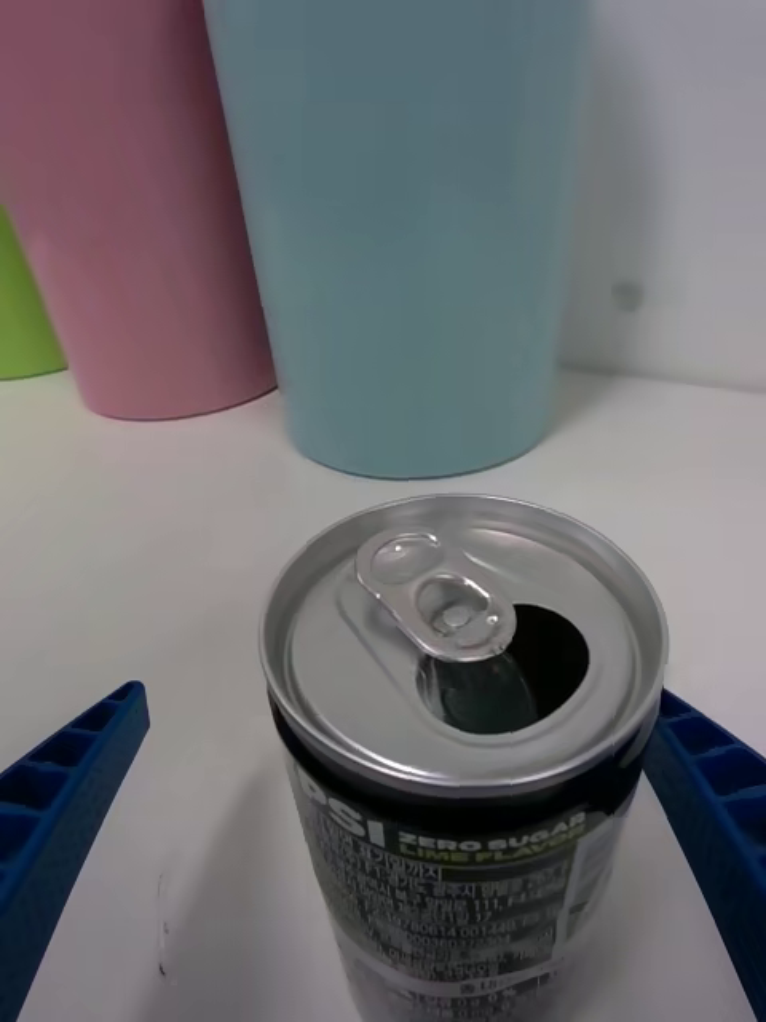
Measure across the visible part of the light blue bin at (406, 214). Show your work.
Physical size ≈ 13.5 cm
Edges: (251, 238), (565, 238)
Size in pixels = 565 - 251 = 314 px
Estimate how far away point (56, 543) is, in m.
0.28
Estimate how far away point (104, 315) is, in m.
0.34
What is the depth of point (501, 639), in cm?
7.9
